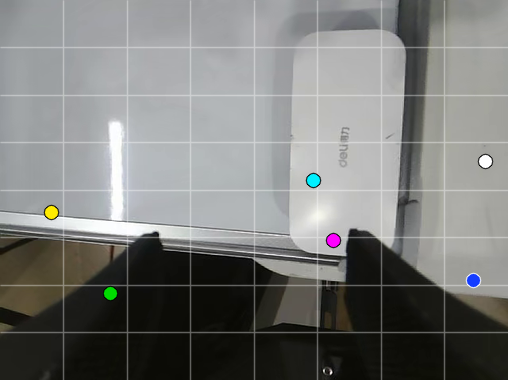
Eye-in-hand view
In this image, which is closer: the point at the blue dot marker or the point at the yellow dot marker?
Closer: the point at the blue dot marker
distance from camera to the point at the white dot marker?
Looks like 24.7 cm.
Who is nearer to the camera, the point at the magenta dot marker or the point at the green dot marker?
Pretty sure it's the point at the green dot marker.
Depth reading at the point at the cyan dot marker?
23.2 cm, roughly.
